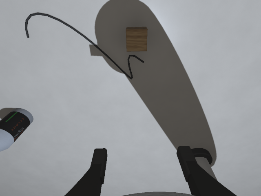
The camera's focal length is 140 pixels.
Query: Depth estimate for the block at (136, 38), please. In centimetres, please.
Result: 25
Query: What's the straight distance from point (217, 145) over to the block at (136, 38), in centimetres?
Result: 40
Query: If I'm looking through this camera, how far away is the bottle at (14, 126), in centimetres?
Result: 33
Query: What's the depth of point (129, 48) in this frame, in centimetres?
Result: 25
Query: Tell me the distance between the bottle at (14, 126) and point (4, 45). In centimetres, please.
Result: 18
